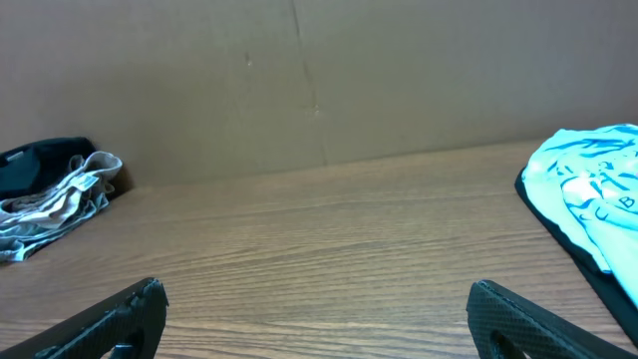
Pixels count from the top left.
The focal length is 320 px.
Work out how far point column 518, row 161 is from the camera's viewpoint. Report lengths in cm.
50.1
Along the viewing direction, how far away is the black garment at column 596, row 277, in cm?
28.3
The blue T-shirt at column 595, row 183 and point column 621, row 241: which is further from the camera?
blue T-shirt at column 595, row 183
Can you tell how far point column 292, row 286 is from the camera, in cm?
36.3
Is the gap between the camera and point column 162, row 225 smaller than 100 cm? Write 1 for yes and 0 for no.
1
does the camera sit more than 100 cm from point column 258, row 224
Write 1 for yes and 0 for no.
0
